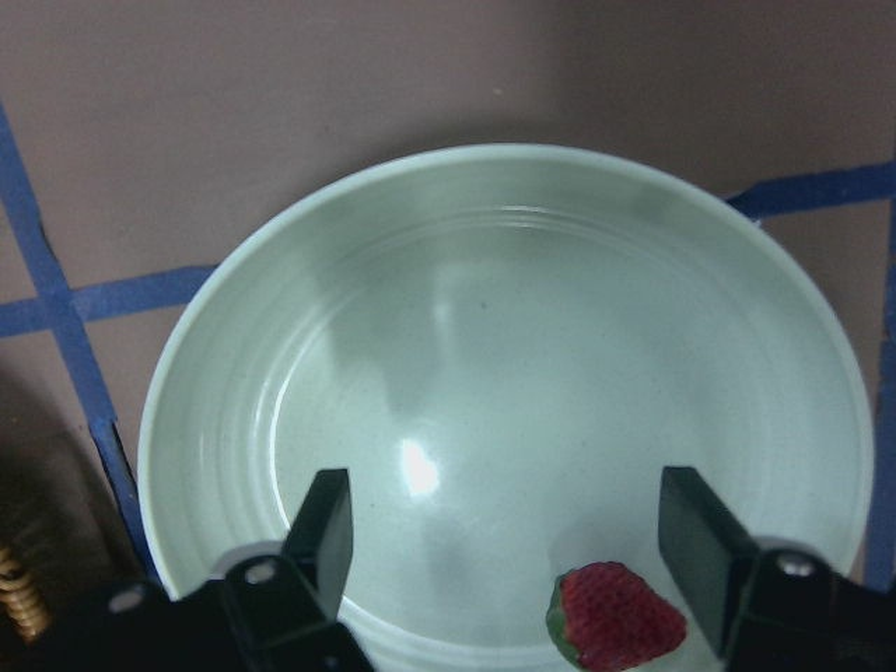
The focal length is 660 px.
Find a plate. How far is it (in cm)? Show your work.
Location: (499, 329)
Endpoints: (144, 408), (867, 408)
Apparent size = 867 - 144 = 723 px
True size ≈ 18.3 cm
Depth = focal length * true size / apparent size = 660 * 18.3 / 723 = 16.7 cm
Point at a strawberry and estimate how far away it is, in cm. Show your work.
Location: (611, 623)
Endpoints: (552, 637), (660, 598)
Apparent size = sqrt((660 - 552)^2 + (637 - 598)^2) = 115 px
True size ≈ 3.4 cm
Depth = focal length * true size / apparent size = 660 * 3.4 / 115 = 19.5 cm
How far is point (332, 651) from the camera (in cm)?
7.9
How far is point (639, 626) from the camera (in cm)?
19.1
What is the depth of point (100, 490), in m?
0.208
